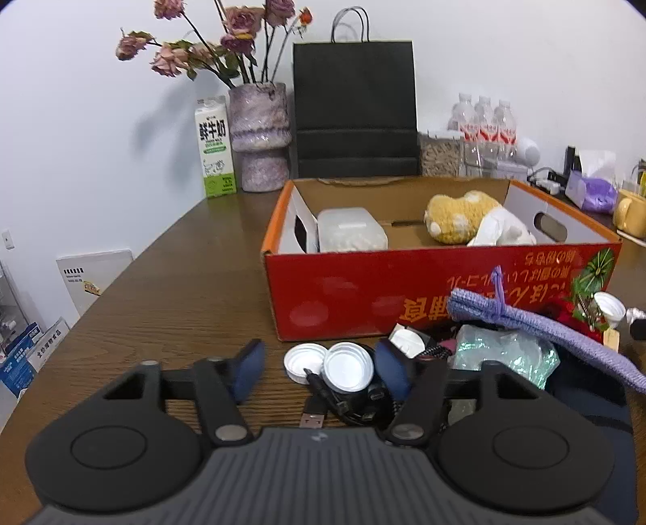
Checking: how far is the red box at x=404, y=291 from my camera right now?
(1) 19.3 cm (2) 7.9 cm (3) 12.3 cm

1

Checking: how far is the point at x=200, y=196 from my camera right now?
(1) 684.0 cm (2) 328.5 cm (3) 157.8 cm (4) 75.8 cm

4

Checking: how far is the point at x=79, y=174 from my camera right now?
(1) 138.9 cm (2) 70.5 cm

2

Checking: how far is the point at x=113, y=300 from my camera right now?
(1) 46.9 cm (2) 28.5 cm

2

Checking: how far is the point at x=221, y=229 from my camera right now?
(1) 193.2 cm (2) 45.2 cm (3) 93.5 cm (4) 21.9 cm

2

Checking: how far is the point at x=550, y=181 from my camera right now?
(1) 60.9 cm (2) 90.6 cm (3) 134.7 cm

1

